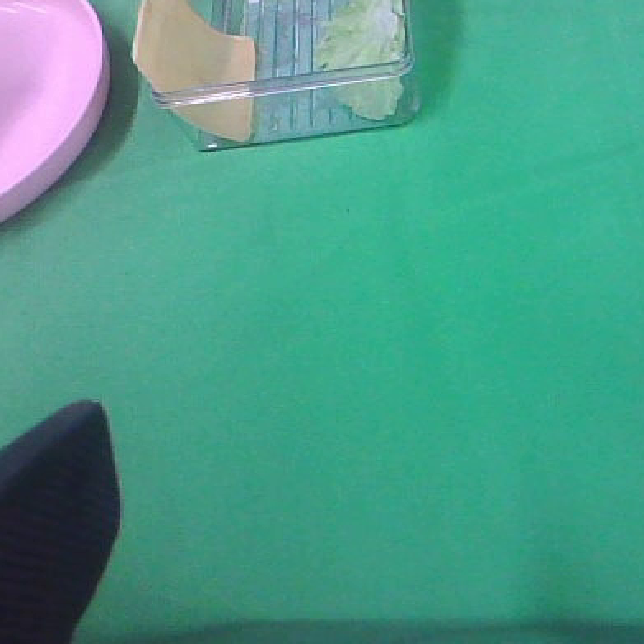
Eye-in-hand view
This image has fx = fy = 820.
Depth-wise, along the approach, the green cloth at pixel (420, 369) lies in front of the fingers by 21cm.
